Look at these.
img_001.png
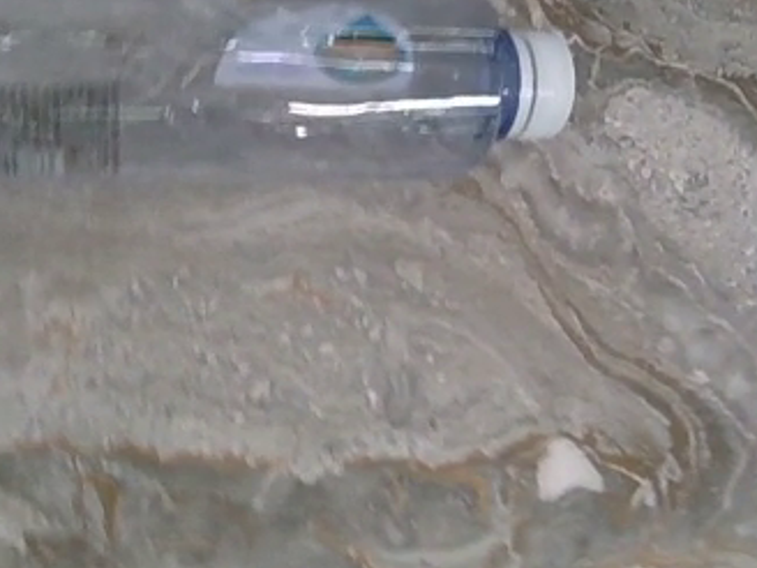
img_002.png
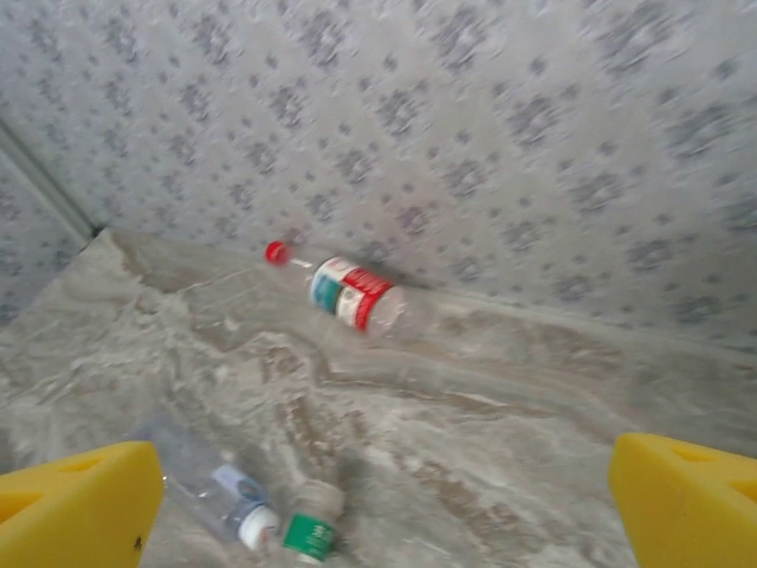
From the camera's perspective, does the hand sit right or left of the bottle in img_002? Right
